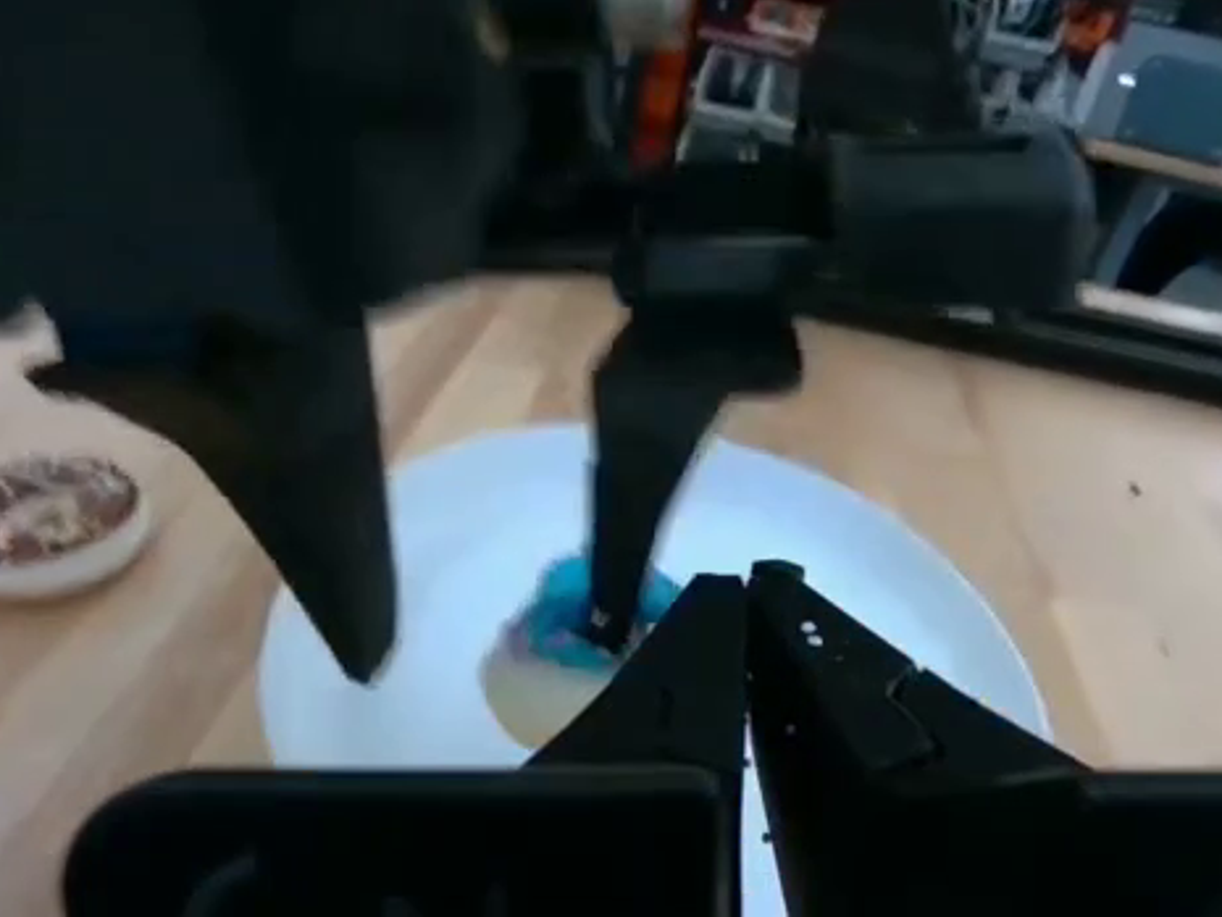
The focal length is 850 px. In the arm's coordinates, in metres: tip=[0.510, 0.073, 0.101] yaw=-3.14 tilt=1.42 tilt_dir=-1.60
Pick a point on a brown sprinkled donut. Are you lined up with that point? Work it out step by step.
Brown sprinkled donut: at (38, 508)
Spot straight below the gripper: below the image
Offset right in the image ~ -0.163 m
Offset up in the image ~ 0.099 m
Image right, in the arm's axes = (cos(yaw), sin(yaw)) = (cos(-3.14), sin(-3.14)) = (-1.000, -0.002)
Image up, in the arm's axes = (-sin(yaw), cos(yaw)) = (0.002, -1.000)
Move = offset right * image right + offset up * image up = -0.163 * (-1.000, -0.002) + 0.099 * (0.002, -1.000) = (0.163, -0.099) m
Target = tip + move = (0.510, 0.073) + (0.163, -0.099) = (0.673, -0.026) m
Distance to move = sqrt(0.163**2 + (-0.099)**2) = 0.191 m
Lined up (within 0.02 m)? 0.191 >= 0.02, so no
